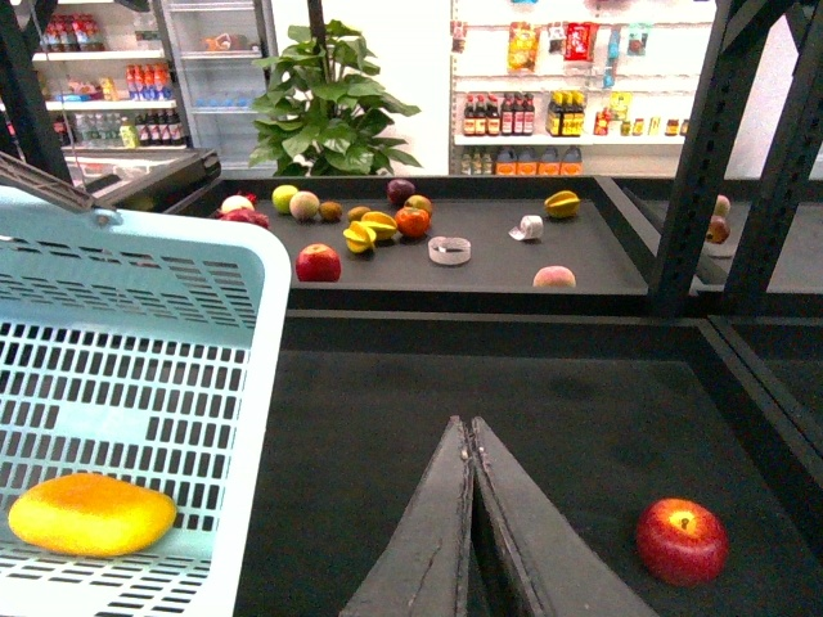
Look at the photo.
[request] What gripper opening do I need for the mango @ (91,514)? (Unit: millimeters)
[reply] Just about 66 mm.
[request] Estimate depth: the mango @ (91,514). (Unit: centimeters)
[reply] Approximately 40.0 cm.
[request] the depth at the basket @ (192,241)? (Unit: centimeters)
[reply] The camera is 34.2 cm from the basket @ (192,241).
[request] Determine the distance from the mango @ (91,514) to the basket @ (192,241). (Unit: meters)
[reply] 0.240 m or so.
